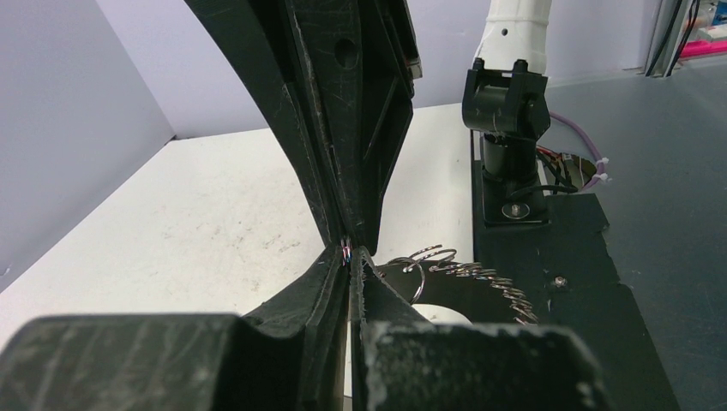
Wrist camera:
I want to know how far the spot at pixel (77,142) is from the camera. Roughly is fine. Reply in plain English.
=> The spot at pixel (77,142) sits 73 centimetres from the camera.
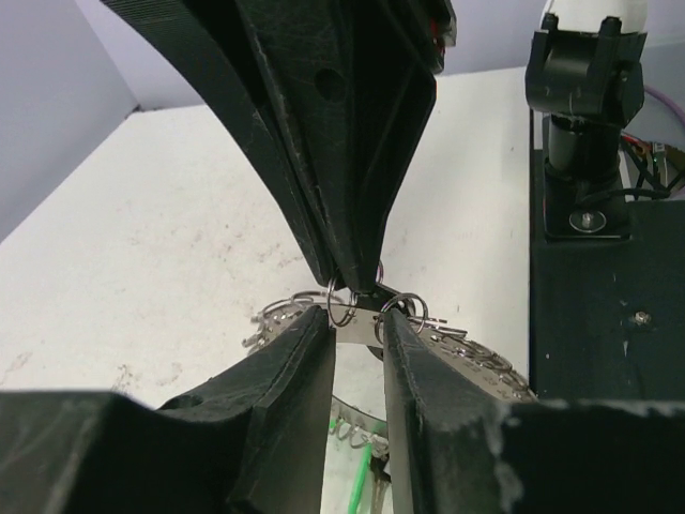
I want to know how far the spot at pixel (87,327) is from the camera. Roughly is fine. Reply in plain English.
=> The spot at pixel (87,327) sits 50 centimetres from the camera.
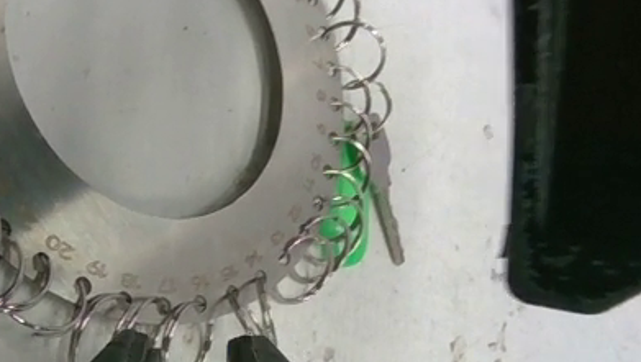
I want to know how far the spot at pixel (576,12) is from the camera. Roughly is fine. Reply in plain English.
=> The spot at pixel (576,12) sits 8 centimetres from the camera.
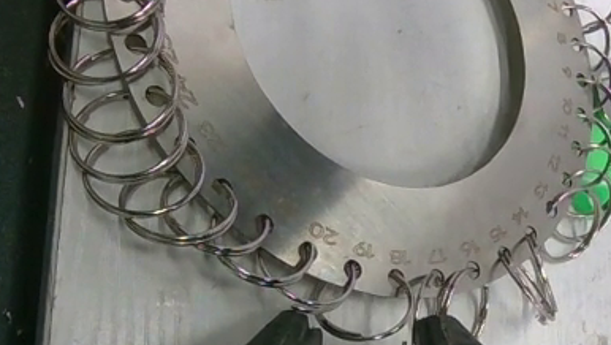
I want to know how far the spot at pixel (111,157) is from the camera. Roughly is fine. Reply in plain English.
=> The spot at pixel (111,157) sits 14 centimetres from the camera.
